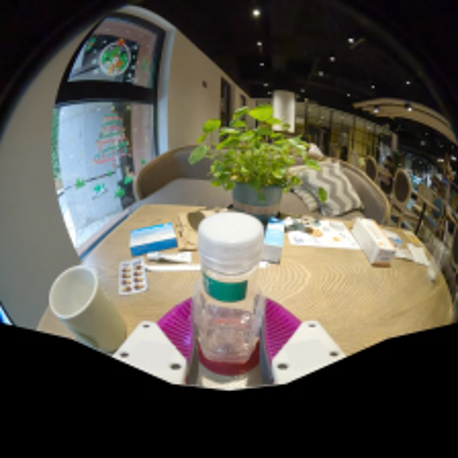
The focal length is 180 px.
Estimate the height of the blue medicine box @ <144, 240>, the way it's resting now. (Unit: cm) Its top is 3.2 cm up.
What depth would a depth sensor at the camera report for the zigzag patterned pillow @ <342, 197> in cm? It's 103.9 cm away.
